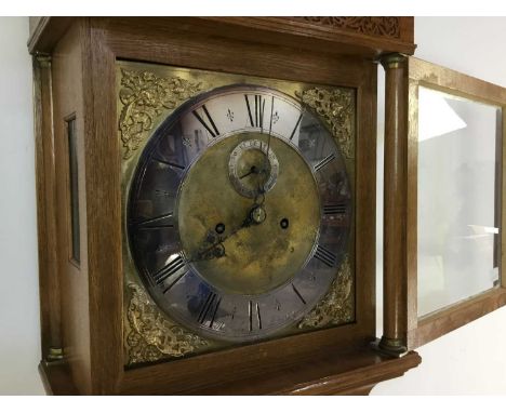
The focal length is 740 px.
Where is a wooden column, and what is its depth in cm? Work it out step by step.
Position in the image: (395, 207)
Edge pixels: (395, 55), (395, 354)
Apparent size = 354 - 55 = 299 px
Real size ≈ 36.4 cm
Depth = focal length · real size / apparent size = 740 · 36.4 / 299 = 90.1 cm
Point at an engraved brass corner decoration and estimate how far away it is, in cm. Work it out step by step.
Position in the image: (148, 103)
Edge pixels: (121, 140), (172, 77)
Apparent size = √((172 - 121)² + (140 - 77)²) = 81 px
Real size ≈ 8.5 cm
Depth = focal length · real size / apparent size = 740 · 8.5 / 81 = 77.7 cm
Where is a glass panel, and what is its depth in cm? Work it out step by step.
Position in the image: (456, 198)
Edge pixels: (454, 302), (458, 98)
Apparent size = √((458 - 454)² + (302 - 98)²) = 204 px
Real size ≈ 29.7 cm
Depth = focal length · real size / apparent size = 740 · 29.7 / 204 = 107.7 cm
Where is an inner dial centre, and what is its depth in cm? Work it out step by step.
Position in the image: (229, 211)
Edge pixels: (238, 293), (260, 133)
Apparent size = √((260 - 238)² + (293 - 133)²) = 162 px
Real size ≈ 18.2 cm
Depth = focal length · real size / apparent size = 740 · 18.2 / 162 = 83.1 cm
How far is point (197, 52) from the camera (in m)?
0.796
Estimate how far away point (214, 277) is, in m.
0.821
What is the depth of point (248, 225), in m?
0.835
